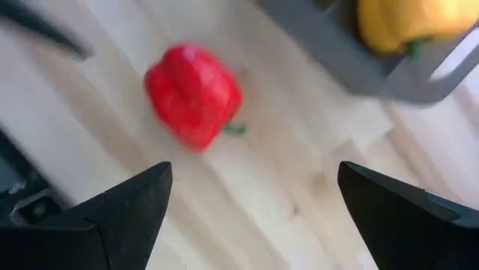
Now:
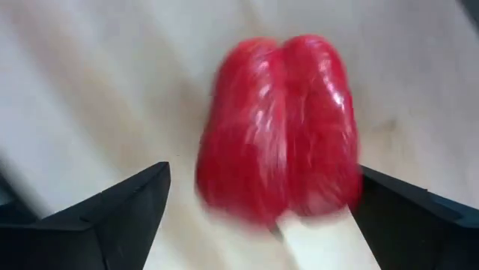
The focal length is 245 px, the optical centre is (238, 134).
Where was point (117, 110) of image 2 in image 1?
[91, 90]
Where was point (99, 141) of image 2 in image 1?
[80, 112]
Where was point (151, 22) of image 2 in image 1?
[107, 38]
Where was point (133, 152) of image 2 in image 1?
[103, 115]
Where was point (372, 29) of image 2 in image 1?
[222, 27]
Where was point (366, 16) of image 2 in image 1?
[218, 21]
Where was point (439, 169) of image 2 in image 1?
[279, 95]
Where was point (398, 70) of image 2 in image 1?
[241, 45]
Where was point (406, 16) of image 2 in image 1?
[237, 19]
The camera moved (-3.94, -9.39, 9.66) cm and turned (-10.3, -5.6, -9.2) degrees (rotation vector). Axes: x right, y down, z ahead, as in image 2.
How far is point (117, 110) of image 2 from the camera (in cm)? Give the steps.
In image 1: (91, 90)
Lens distortion: small
Without the rotation = (91, 90) rotated by (10.3, 5.6, 9.2) degrees = (127, 24)
Disparity in y = 24 - 110 = -86 px
Pixels from centre = 24 - 134 = -110 px
Depth = (focal length * move down - pixels from centre * move ahead) / disparity = (245 * (-9.39) - (-110) * 9.66) / (-86) = (-2300.55 - (-1062.6)) / (-86) = -1237.95 / (-86) = 14.4 cm
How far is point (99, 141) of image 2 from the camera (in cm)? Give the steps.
In image 1: (80, 112)
Lens distortion: small
Without the rotation = (80, 112) rotated by (10.3, 5.6, 9.2) degrees = (115, 46)
Disparity in y = 46 - 141 = -95 px
Pixels from centre = 46 - 134 = -88 px
Depth = (focal length * move down - pixels from centre * move ahead) / disparity = (245 * (-9.39) - (-88) * 9.66) / (-95) = (-2300.55 - (-850.08)) / (-95) = -1450.47 / (-95) = 15.3 cm
